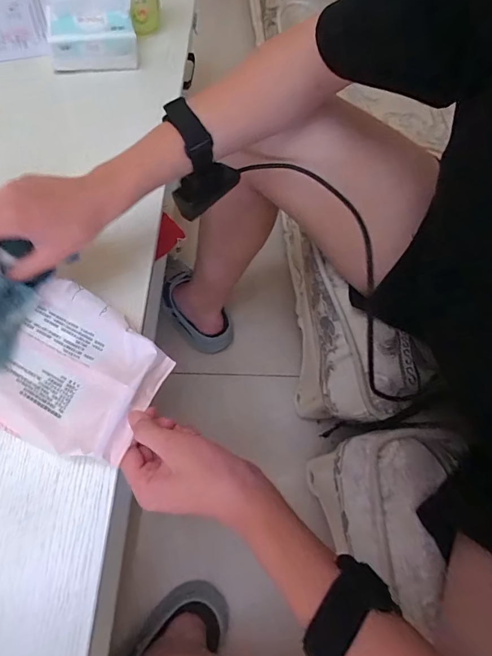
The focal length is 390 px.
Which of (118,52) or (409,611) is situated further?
(118,52)

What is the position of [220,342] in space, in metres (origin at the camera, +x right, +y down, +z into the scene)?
(-0.061, 0.020, 0.806)

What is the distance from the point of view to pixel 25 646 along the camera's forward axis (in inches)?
12.12

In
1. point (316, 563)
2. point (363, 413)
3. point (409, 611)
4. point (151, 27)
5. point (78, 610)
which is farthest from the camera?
point (151, 27)

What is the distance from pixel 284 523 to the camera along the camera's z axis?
30.0cm

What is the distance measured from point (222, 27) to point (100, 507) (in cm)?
215.3

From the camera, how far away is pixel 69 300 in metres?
0.359

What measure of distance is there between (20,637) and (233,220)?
0.481 meters

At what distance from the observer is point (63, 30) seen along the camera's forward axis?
497mm

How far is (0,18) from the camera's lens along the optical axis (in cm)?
53.8

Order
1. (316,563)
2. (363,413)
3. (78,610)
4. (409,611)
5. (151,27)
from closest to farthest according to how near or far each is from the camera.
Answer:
(316,563) → (78,610) → (409,611) → (363,413) → (151,27)

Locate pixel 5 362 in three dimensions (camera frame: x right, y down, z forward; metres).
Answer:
(-0.219, 0.030, 0.326)

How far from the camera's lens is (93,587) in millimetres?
326

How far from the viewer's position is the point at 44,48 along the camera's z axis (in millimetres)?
532

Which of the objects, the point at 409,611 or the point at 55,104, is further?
the point at 55,104

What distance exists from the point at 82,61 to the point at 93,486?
590 mm

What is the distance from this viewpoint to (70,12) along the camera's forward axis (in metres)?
0.487

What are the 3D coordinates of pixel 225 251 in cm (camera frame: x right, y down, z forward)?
(-3.7, -12.0, 58.2)

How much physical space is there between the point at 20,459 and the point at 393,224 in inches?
17.57

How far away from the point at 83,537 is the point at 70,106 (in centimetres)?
60.5

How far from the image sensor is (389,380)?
50.3 centimetres

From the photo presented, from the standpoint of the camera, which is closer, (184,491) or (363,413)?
(184,491)

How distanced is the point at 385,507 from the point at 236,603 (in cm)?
40.4
